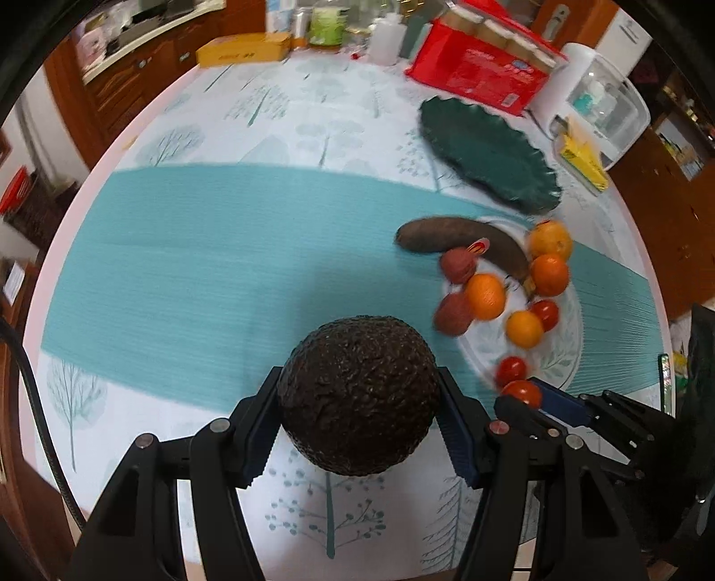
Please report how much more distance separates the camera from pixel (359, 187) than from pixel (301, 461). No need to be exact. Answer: Estimated 9 cm.
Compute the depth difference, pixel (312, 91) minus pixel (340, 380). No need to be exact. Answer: 24 cm behind.
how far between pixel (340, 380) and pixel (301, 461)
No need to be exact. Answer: roughly 12 cm
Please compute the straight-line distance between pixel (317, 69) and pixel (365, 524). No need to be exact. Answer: Best guess: 62 cm.
